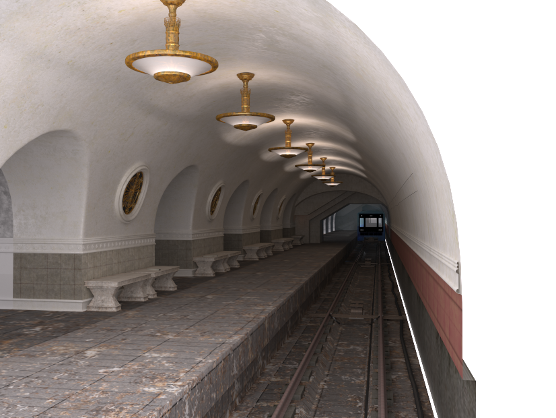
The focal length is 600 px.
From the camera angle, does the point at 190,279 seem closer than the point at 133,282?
No

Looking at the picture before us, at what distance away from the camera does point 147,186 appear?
1213 cm

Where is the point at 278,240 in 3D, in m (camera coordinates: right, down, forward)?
(0.01, 1.45, 27.77)

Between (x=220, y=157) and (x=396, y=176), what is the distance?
5.23 m

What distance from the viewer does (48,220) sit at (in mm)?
10146

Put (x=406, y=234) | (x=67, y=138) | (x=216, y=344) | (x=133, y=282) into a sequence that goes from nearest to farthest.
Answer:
(x=216, y=344)
(x=67, y=138)
(x=133, y=282)
(x=406, y=234)

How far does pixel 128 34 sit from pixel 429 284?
5012 mm

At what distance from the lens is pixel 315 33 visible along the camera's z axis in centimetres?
650

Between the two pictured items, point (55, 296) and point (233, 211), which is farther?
point (233, 211)

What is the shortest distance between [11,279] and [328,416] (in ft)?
19.4

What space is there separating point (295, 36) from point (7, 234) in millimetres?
6346

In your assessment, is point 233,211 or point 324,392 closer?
point 324,392

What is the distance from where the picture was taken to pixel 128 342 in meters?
7.55

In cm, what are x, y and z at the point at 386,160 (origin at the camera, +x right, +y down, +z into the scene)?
(229, -103, 1267)

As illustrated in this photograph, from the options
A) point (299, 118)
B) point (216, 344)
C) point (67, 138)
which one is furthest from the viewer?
point (299, 118)

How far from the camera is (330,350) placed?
40.2ft

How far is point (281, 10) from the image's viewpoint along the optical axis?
627cm

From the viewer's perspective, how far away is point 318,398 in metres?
9.07

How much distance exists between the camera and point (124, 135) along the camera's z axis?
1024 centimetres

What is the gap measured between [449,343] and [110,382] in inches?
129

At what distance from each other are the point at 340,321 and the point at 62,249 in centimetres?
792

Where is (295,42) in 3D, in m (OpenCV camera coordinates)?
(0.22, -2.07, 7.42)

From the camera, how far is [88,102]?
847 centimetres
